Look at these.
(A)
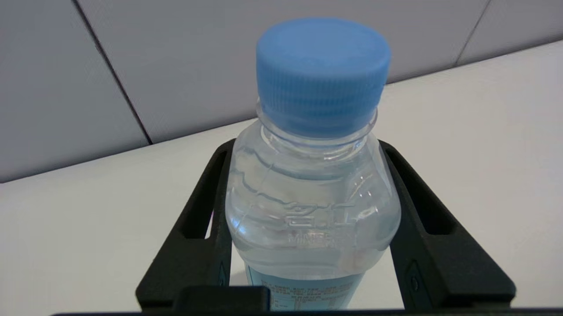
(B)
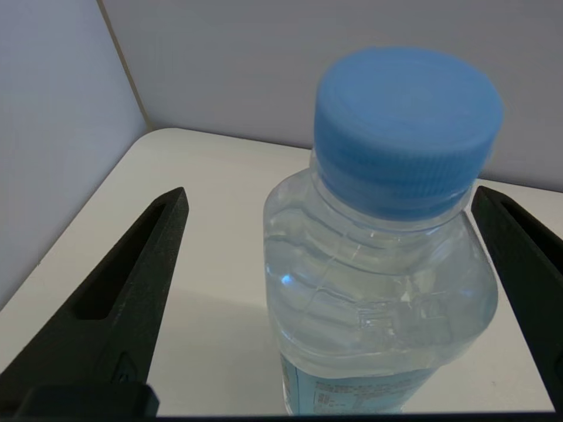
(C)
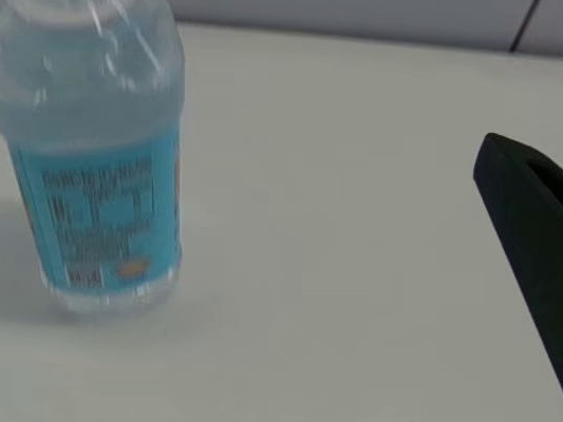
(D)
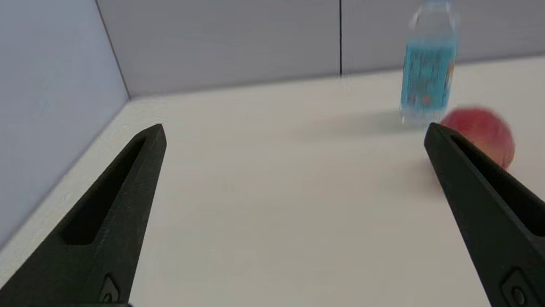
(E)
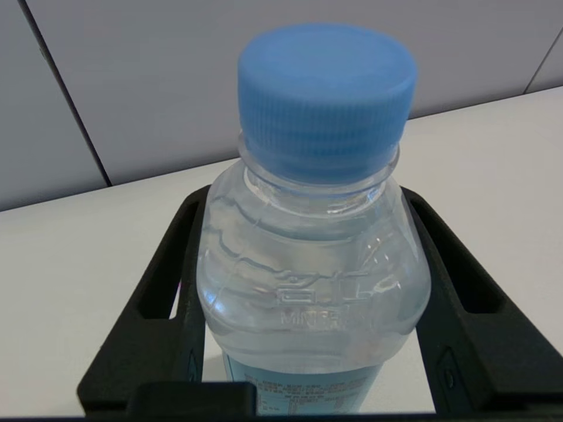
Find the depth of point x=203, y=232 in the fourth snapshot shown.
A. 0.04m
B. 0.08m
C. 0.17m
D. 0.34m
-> D
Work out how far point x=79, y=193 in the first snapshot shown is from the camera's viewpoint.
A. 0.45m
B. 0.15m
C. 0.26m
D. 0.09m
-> C
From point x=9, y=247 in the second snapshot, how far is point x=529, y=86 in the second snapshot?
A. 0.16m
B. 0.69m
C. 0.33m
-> C
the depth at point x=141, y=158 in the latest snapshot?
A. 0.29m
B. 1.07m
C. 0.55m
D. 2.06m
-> A
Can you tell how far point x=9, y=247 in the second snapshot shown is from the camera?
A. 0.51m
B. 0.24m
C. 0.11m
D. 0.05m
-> B
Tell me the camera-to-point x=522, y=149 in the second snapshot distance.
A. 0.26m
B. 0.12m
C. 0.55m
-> A
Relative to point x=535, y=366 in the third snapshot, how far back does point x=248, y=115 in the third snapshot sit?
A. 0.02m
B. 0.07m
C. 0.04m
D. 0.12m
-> B
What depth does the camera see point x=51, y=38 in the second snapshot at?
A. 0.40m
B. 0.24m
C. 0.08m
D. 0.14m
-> B
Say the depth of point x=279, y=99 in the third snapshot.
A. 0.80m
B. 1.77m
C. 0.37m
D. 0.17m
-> C
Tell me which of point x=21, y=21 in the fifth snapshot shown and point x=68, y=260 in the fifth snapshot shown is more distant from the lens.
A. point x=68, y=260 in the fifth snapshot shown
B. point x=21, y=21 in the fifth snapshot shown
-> A
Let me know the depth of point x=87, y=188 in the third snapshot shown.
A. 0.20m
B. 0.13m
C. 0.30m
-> A
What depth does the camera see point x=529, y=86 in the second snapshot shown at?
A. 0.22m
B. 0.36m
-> A
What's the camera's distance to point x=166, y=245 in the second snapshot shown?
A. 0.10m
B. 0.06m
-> A
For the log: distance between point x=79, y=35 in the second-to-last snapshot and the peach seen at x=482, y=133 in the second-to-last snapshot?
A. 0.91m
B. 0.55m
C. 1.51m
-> B
